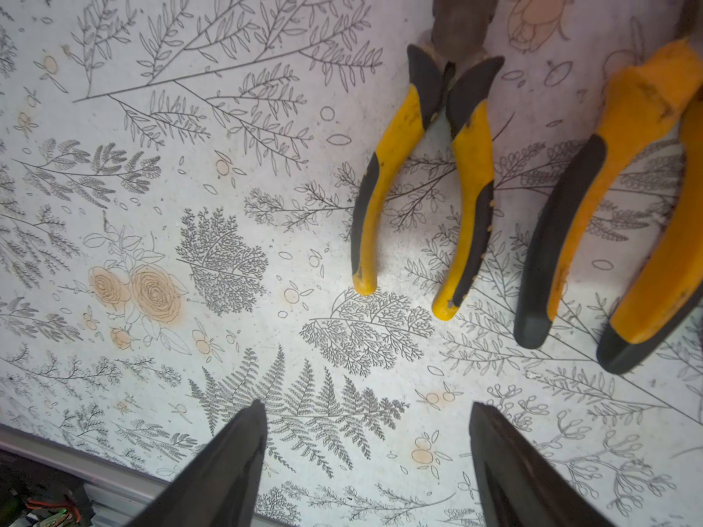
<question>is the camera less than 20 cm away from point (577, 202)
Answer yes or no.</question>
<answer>Yes</answer>
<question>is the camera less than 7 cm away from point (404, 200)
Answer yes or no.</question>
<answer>No</answer>
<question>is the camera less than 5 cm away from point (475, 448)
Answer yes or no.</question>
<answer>No</answer>
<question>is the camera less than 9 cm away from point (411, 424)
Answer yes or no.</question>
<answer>No</answer>
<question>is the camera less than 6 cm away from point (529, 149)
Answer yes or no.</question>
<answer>No</answer>
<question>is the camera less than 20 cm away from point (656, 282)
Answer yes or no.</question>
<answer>Yes</answer>
